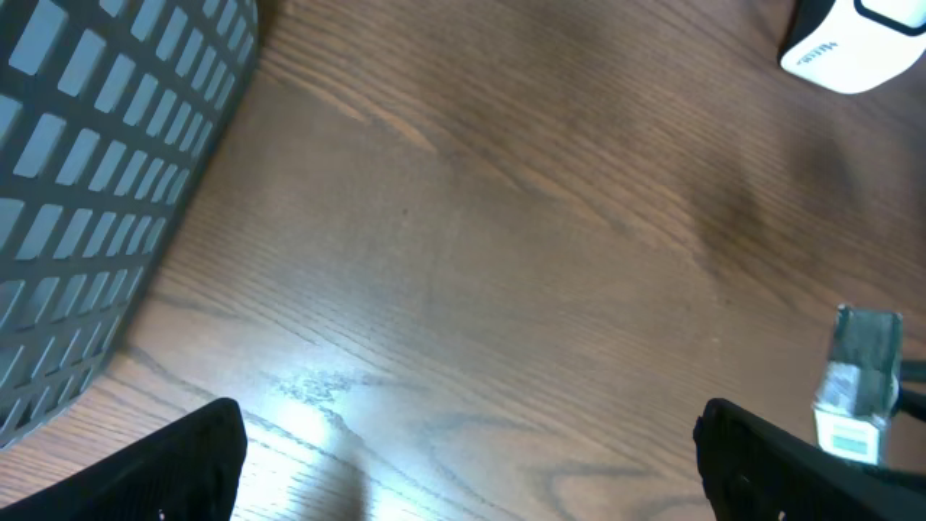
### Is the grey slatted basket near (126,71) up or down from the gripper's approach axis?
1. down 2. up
2.

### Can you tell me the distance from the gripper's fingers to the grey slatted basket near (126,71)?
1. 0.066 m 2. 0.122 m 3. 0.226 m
3.

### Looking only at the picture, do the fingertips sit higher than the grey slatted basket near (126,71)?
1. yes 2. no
2.

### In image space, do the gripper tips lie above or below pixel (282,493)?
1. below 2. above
2.

